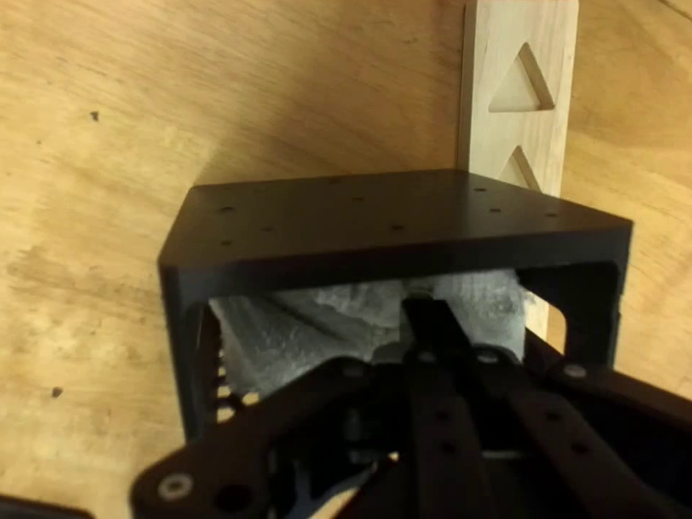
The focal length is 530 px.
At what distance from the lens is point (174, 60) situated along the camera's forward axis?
237 mm

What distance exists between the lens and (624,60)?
0.28m

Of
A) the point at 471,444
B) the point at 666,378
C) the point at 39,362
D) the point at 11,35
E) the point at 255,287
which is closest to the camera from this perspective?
the point at 471,444

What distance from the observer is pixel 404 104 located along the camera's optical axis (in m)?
0.26

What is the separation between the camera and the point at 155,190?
0.824 ft

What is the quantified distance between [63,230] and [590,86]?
0.902ft

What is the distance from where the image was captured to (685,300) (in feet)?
1.10

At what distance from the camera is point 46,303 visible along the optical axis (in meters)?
0.26

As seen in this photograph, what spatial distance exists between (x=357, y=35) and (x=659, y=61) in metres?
0.16

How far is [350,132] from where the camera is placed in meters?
0.26

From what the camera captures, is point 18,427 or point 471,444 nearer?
point 471,444

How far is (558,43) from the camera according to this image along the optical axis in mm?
251

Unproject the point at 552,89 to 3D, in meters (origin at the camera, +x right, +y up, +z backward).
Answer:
(0.099, 0.082, -0.257)

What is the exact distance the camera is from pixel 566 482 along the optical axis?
8.2 centimetres

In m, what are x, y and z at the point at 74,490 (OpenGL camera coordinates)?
(-0.151, -0.128, -0.288)

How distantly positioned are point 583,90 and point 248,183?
0.18 metres

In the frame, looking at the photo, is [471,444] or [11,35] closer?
[471,444]

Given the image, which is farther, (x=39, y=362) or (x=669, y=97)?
(x=669, y=97)

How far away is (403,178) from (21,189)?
17.6 cm

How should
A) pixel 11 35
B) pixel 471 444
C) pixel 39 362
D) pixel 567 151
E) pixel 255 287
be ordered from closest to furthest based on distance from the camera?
pixel 471 444
pixel 255 287
pixel 11 35
pixel 39 362
pixel 567 151

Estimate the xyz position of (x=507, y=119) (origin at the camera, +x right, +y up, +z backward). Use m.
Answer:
(0.078, 0.068, -0.259)

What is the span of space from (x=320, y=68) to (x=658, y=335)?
26.7 centimetres

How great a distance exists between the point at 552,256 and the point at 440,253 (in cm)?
3.0
